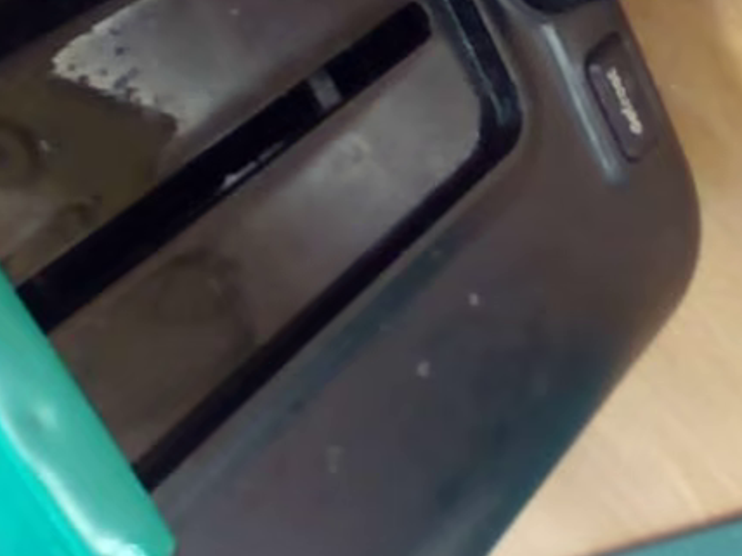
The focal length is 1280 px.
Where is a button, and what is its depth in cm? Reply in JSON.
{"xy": [612, 70], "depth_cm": 30.3}
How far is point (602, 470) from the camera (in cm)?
48.0
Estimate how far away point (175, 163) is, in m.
0.217
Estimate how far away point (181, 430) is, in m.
0.210
